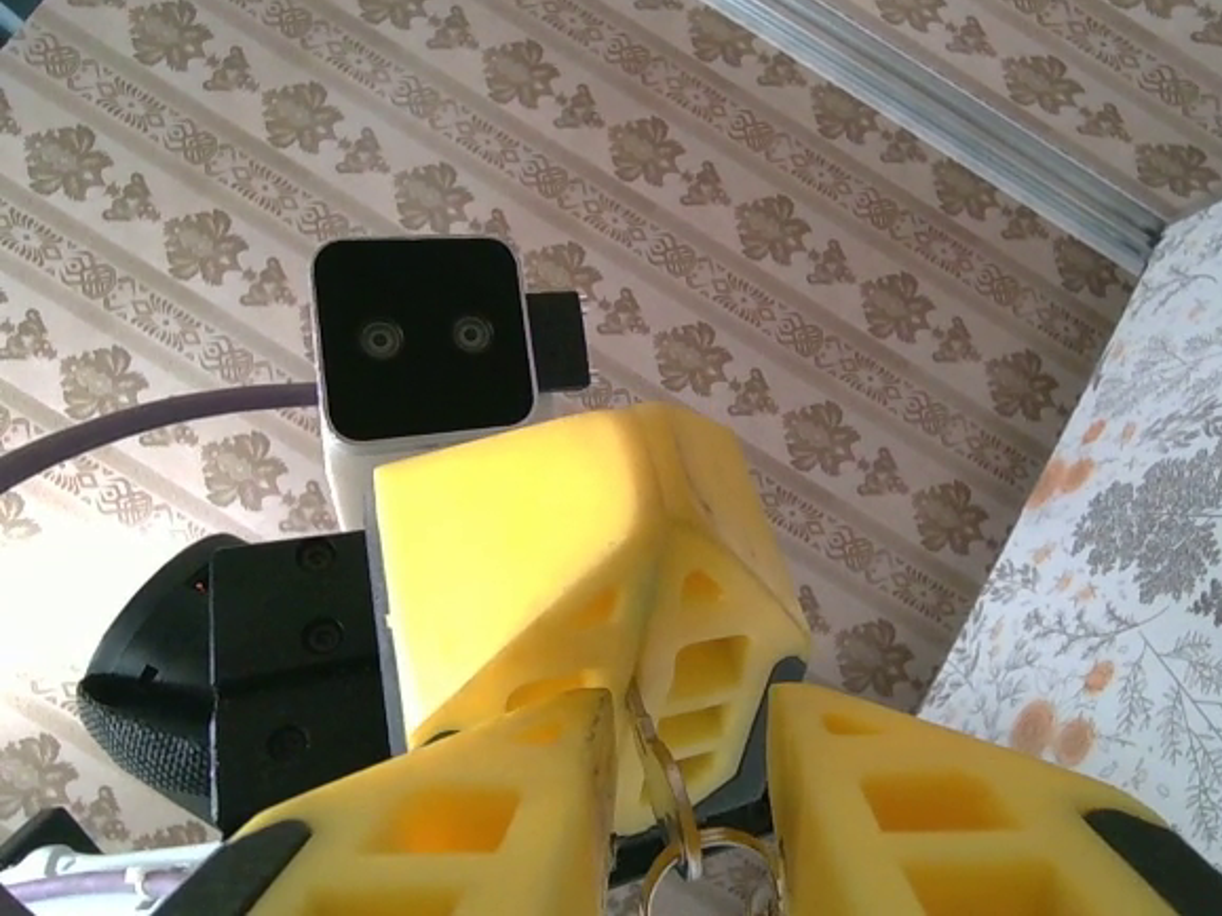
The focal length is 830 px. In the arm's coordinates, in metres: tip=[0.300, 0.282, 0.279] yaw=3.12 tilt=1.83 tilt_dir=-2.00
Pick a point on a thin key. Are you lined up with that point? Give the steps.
Thin key: pixel (665, 784)
Spot straight below the gripper: (692, 722)
Gap right in the image ≈ -0.009 m
Gap up in the image ≈ 0.007 m (measured parallel to the ground, though from here the point appears below the landing spot)
Image right, in the arm's axes = (cos(yaw), sin(yaw)) = (cos(3.12), sin(3.12)) = (-1.000, 0.022)
Image up, in the arm's axes = (-sin(yaw), cos(yaw)) = (-0.022, -1.000)
Move = gap right * image right + gap up * image up = -0.009 * (-1.000, 0.022) + 0.007 * (-0.022, -1.000) = (0.009, -0.007) m
New position = tip + move = (0.300, 0.282) + (0.009, -0.007) = (0.309, 0.275) m
Distance to move = sqrt(0.009^2 + (-0.007)^2) = 0.011 m
Lined up (within 0.02 m)? 0.011 < 0.02, so yes
